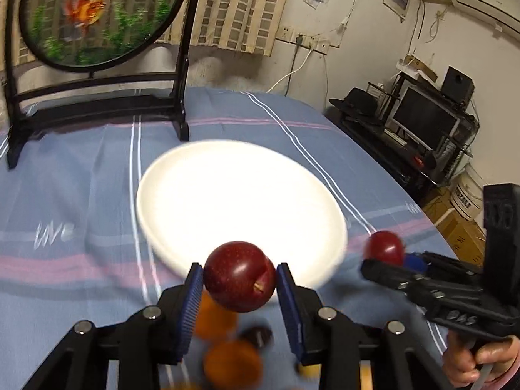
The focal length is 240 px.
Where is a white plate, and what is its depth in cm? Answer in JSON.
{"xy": [238, 198], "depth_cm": 31.2}
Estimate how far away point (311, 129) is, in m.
0.52
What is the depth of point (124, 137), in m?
0.37
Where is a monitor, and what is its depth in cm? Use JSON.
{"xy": [427, 118], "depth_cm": 101.5}
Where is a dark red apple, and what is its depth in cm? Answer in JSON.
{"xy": [238, 275], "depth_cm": 11.0}
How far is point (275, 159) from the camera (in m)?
0.36
